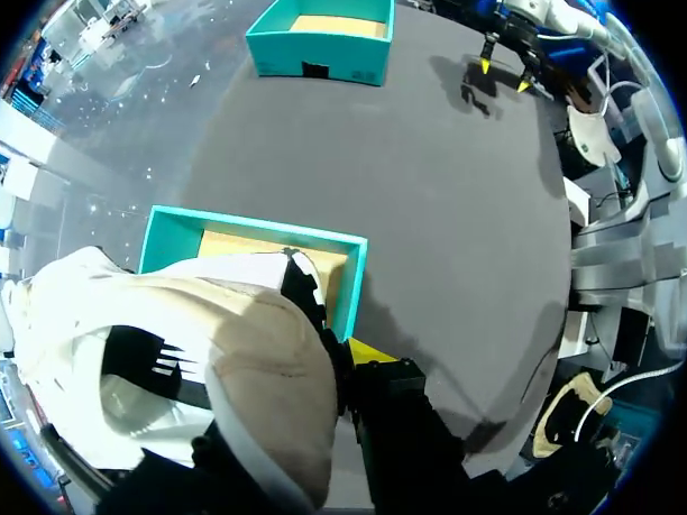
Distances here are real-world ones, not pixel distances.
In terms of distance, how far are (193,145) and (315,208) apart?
32.2 cm

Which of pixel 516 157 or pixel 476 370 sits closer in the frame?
pixel 476 370

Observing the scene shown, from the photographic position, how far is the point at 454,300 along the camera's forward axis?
40.4cm

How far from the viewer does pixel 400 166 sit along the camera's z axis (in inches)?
16.65

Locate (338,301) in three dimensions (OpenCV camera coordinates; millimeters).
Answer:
(-8, 69, 373)

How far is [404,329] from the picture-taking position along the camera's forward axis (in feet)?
1.294

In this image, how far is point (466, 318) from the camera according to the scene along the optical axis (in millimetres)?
402

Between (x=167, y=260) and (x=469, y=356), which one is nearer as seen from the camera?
(x=167, y=260)

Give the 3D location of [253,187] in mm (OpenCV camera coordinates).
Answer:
(-166, -128, 402)

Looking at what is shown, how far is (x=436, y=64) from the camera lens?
46.6 centimetres

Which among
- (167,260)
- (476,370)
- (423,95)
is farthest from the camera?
(423,95)

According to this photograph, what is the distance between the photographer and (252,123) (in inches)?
16.31

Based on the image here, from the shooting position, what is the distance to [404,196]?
1.368ft

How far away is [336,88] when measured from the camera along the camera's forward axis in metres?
0.435

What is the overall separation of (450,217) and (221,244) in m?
0.428

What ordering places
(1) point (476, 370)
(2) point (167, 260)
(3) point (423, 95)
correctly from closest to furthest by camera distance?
(2) point (167, 260) < (1) point (476, 370) < (3) point (423, 95)

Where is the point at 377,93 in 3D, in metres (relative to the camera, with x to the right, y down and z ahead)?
(0.080, -0.368, 0.439)

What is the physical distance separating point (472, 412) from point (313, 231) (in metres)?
0.502

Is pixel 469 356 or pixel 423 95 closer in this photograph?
pixel 469 356

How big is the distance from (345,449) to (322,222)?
45.1 cm

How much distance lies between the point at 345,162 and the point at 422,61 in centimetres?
43.1

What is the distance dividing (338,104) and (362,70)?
4.04 inches

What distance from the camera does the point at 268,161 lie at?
0.409 metres
